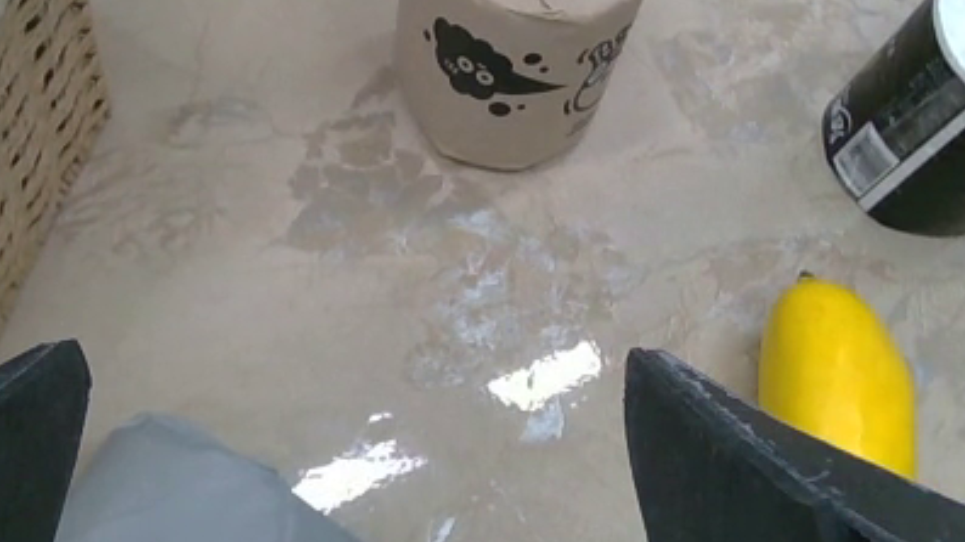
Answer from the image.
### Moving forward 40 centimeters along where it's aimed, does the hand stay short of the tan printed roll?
No

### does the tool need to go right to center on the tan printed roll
Yes

